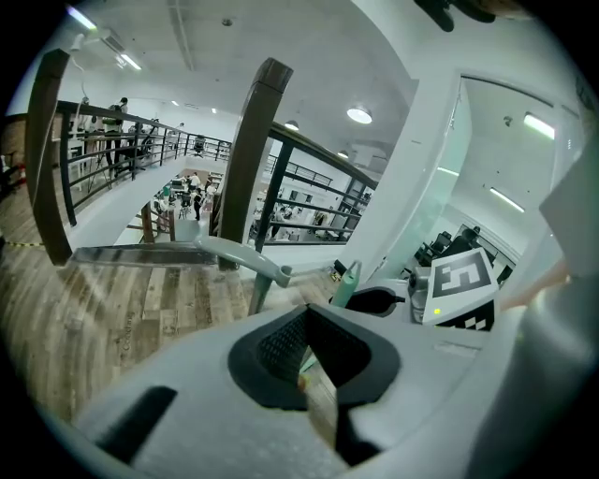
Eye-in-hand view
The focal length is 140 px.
How much distance separates the camera from the surface at 382,144? Reply in plain English.
=> Along the camera's viewing axis, the surface at 382,144 is 4.39 meters out.
What is the depth value of the surface at 374,128? Reply in plain English.
=> By my estimate, the surface at 374,128 is 3.71 meters from the camera.
What distance is the surface at 313,114 from the camera at? Reply in plain English.
=> Along the camera's viewing axis, the surface at 313,114 is 4.13 meters out.
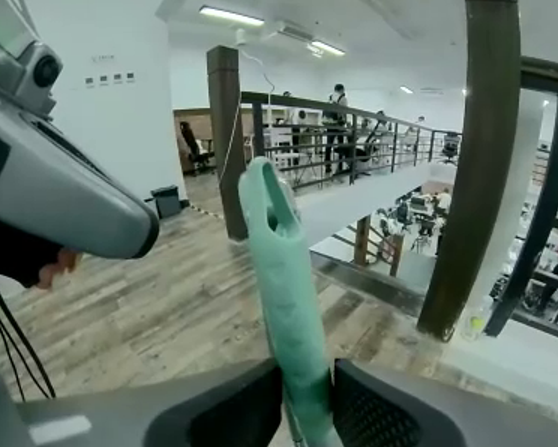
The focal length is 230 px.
How much distance separates the camera from the surface at 279,345? Reply in plain English.
=> Along the camera's viewing axis, the surface at 279,345 is 0.09 meters out.
What is the depth value of the surface at 435,56? Reply in plain English.
=> By my estimate, the surface at 435,56 is 3.74 meters from the camera.
What distance is the surface at 126,159 from the camera at? Reply in plain English.
=> Along the camera's viewing axis, the surface at 126,159 is 2.11 meters out.
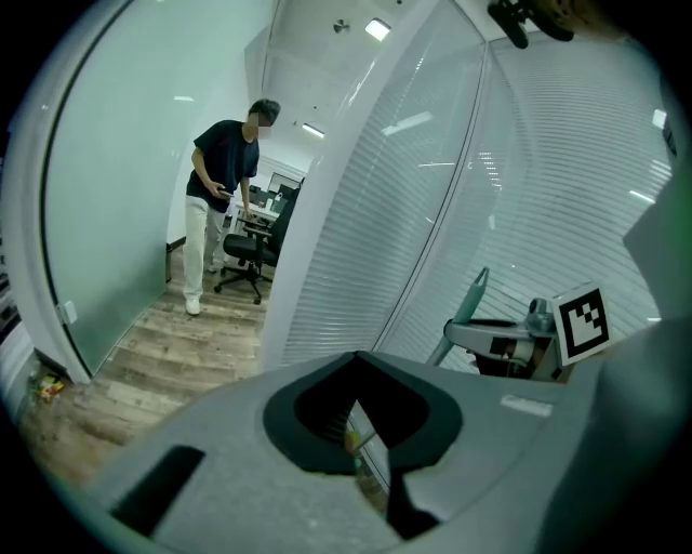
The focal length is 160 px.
How much distance separates the camera from the surface at 442,248? Reply in plain English.
=> Along the camera's viewing axis, the surface at 442,248 is 0.55 meters out.
What is the depth value of the surface at 428,278? Reply in plain English.
=> By my estimate, the surface at 428,278 is 0.58 meters from the camera.
What distance is the surface at 248,307 from the camera at? Reply in plain English.
=> Along the camera's viewing axis, the surface at 248,307 is 1.29 meters out.
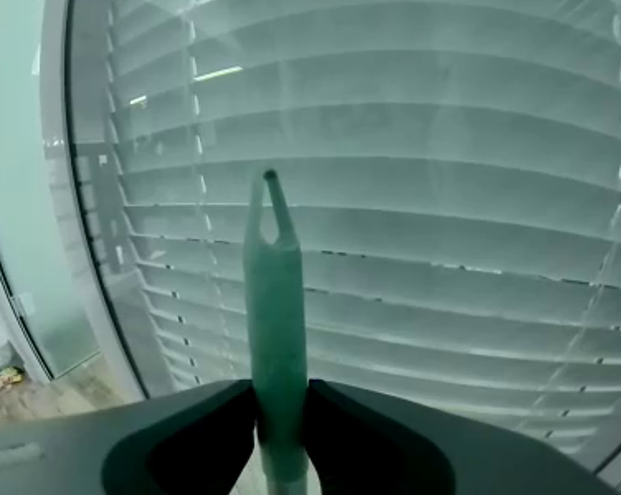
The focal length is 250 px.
How much distance separates the camera from the surface at 80,345? Reply in plain English.
=> Along the camera's viewing axis, the surface at 80,345 is 0.77 meters out.
What is the depth value of the surface at 360,245? Reply in plain English.
=> By my estimate, the surface at 360,245 is 0.12 meters from the camera.
What distance is the surface at 116,312 from the camera at? Reply in plain English.
=> Along the camera's viewing axis, the surface at 116,312 is 0.16 meters out.
